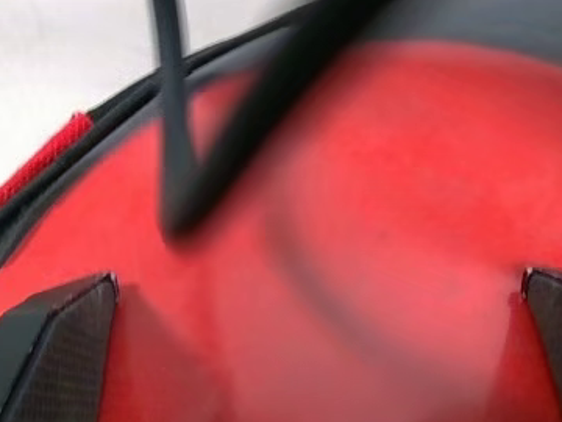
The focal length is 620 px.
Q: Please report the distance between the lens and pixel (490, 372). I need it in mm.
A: roughly 95 mm
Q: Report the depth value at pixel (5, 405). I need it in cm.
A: roughly 6.2 cm
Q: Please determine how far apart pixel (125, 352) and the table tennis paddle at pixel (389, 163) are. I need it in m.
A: roughly 0.058 m
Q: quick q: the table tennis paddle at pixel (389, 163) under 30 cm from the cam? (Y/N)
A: Y
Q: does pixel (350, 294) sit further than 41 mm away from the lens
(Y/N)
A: Y
